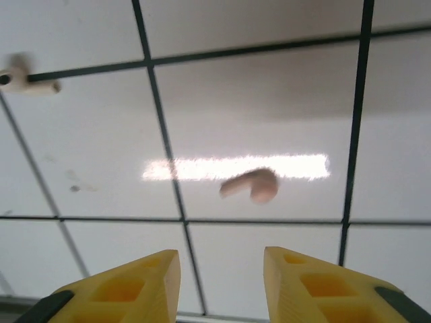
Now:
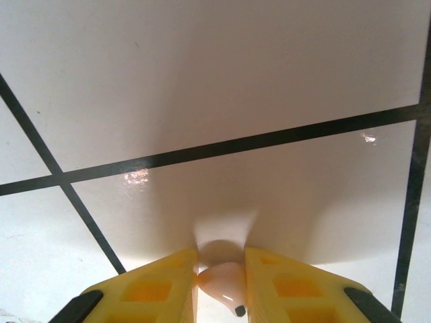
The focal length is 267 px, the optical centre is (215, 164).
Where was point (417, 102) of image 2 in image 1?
[359, 31]
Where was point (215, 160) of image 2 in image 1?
[244, 58]
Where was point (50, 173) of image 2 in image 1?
[143, 57]
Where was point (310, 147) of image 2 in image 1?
[299, 54]
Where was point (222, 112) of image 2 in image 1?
[253, 26]
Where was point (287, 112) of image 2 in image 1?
[289, 30]
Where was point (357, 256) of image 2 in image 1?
[323, 145]
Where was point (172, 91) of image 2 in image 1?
[228, 10]
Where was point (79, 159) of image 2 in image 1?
[164, 49]
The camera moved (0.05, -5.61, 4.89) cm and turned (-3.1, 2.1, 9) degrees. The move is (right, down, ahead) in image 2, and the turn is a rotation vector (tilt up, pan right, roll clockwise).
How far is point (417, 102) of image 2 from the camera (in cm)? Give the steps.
Match in image 1: (359, 31)
Lens distortion: small
Corrected for the turn = (359, 31) rotated by (3.1, -2.1, -9) degrees = (327, -6)
Parallax in y = -6 - 102 = -108 px
Pixels from centre = -6 - 164 = -170 px
Depth = (focal length · move down - pixels from centre · move ahead) / parallax = (267 · (-5.61) - (-170) · 4.89) / (-108) = (-1497.87 - (-831.3)) / (-108) = -666.57 / (-108) = 6.2 cm
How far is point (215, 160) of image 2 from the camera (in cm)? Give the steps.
Match in image 1: (244, 58)
Lens distortion: small
Corrected for the turn = (244, 58) rotated by (3.1, -2.1, -9) degrees = (216, 39)
Parallax in y = 39 - 160 = -121 px
Pixels from centre = 39 - 164 = -125 px
Depth = (focal length · move down - pixels from centre · move ahead) / parallax = (267 · (-5.61) - (-125) · 4.89) / (-121) = (-1497.87 - (-611.25)) / (-121) = -886.62 / (-121) = 7.3 cm
